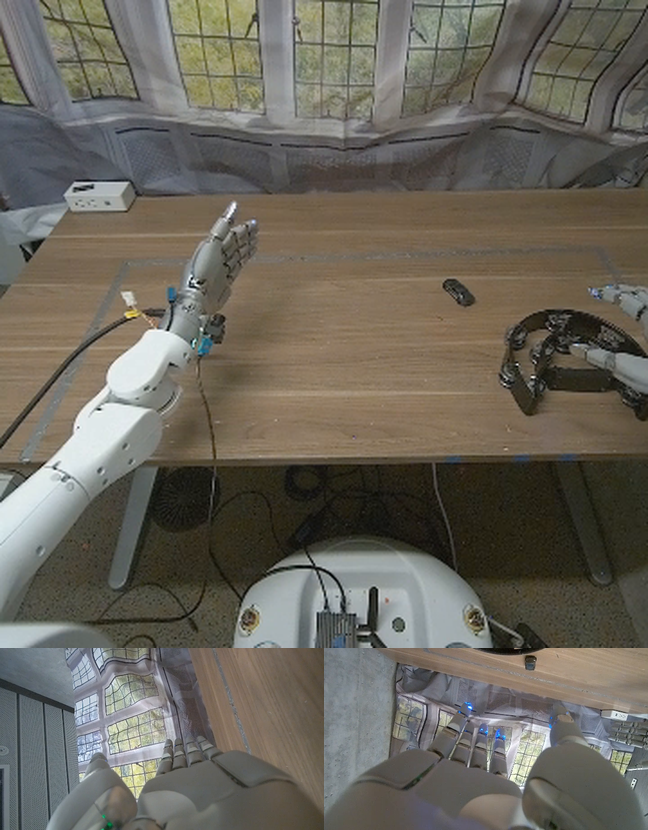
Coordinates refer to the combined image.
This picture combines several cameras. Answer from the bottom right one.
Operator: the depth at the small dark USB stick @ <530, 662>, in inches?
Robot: Roughly 14.2 inches.
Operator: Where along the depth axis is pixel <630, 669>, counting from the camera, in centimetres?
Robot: Roughly 33.0 centimetres.
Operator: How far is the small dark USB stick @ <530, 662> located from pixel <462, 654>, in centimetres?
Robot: Roughly 22.3 centimetres.
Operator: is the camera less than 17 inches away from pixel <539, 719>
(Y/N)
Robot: N.
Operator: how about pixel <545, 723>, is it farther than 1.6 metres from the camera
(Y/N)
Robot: N.
